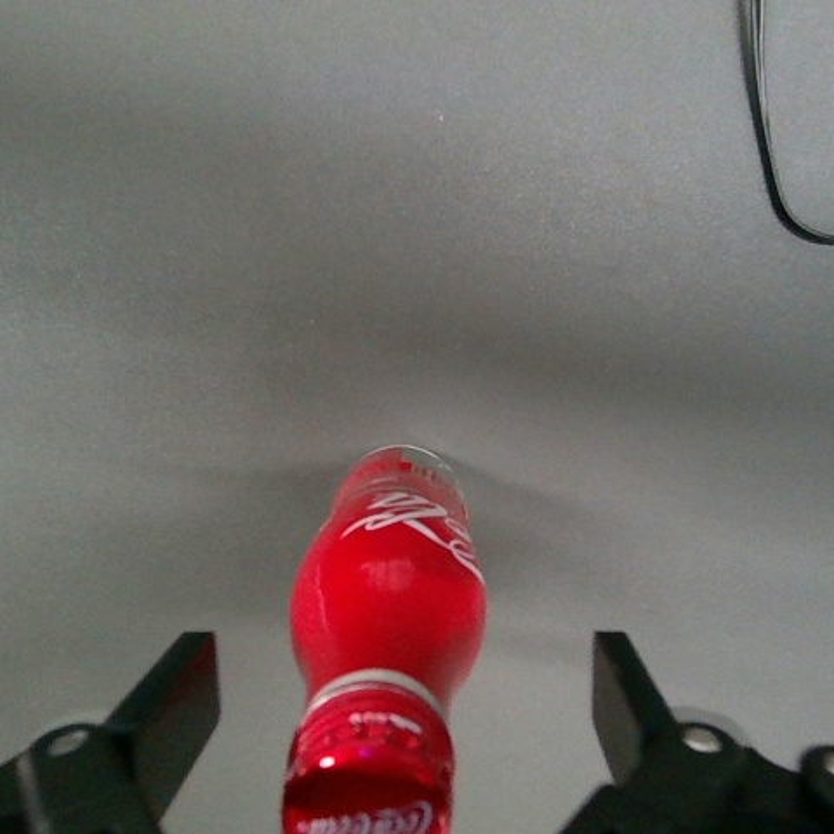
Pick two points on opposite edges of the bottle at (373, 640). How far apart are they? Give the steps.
Real size ≈ 4.5 cm
Edge pixels: (293, 638), (478, 644)
Size in the image = √((478 - 293)² + (644 - 638)²) = 185 px
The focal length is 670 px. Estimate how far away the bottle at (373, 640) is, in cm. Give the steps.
Depth = focal length × real size / size in the image = 670 × 4.5 / 185 = 16.3 cm
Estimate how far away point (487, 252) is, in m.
0.27
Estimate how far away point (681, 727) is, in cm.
10.0
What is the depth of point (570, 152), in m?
0.26
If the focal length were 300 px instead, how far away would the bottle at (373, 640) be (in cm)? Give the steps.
Depth = focal length × real size / size in the image = 300 × 4.5 / 185 = 7.3 cm
